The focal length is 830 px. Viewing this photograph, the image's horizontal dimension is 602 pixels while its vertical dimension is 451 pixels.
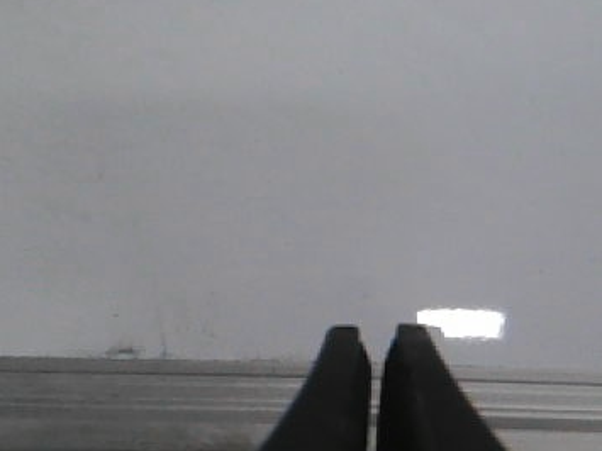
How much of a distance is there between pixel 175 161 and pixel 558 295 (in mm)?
80

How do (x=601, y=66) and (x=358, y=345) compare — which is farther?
(x=601, y=66)

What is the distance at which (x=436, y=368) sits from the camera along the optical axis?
0.099 m

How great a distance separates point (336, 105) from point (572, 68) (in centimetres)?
4.8

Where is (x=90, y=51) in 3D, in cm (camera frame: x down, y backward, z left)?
(-3.5, -16.9, 4.2)

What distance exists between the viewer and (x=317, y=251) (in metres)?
0.166

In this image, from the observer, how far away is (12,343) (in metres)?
0.170

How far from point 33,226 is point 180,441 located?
0.168 ft

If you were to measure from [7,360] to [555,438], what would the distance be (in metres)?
0.104

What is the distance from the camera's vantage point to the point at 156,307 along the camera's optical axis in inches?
6.63

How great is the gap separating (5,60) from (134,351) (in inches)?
2.48

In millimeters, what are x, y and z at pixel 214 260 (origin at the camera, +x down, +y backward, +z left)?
(7, -168, 17)

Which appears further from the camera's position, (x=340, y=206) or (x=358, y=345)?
(x=340, y=206)

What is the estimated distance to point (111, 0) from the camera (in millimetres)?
169

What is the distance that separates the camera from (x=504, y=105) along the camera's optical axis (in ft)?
0.537

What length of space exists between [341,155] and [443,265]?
3.0 cm

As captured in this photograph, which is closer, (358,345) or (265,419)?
(358,345)

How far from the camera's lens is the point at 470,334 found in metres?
0.164

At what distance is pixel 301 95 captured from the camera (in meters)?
0.167

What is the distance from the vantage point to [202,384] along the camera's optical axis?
0.164 m

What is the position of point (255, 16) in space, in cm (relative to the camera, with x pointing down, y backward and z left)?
(-4.2, -16.7, 0.9)
